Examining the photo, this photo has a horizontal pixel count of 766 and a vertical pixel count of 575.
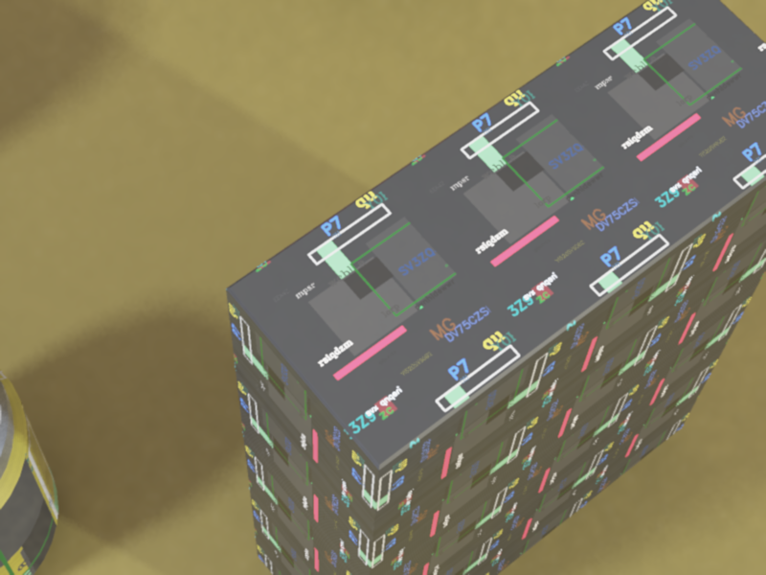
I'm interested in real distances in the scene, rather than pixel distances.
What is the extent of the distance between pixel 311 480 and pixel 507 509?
3.83 inches

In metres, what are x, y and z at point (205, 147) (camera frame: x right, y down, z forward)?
(-0.075, -0.060, 0.699)

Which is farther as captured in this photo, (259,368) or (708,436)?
(708,436)

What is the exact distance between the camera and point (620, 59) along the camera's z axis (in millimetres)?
450

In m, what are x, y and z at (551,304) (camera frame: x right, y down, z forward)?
(0.043, 0.004, 0.416)

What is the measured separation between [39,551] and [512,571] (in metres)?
0.176

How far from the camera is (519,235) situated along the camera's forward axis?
425 mm

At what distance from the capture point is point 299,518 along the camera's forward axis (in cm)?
51.2

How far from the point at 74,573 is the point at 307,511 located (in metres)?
0.157

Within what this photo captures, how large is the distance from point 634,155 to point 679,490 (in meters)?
0.236

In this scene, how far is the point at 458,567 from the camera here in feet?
1.827

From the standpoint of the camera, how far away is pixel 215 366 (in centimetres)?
65.4

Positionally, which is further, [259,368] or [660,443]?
[660,443]

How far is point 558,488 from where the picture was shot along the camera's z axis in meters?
0.570

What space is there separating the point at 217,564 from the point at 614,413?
172mm

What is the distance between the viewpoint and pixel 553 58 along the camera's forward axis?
72.5 centimetres

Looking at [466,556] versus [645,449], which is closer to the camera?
[466,556]

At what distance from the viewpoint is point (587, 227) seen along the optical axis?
0.426 meters

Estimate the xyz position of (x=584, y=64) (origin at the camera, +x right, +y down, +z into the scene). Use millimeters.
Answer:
(55, -61, 449)

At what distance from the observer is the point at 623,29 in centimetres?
45.4

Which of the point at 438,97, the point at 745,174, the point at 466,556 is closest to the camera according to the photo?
the point at 745,174

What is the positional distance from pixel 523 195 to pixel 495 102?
0.949 ft

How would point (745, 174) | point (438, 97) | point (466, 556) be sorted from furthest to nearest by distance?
point (438, 97) > point (466, 556) > point (745, 174)
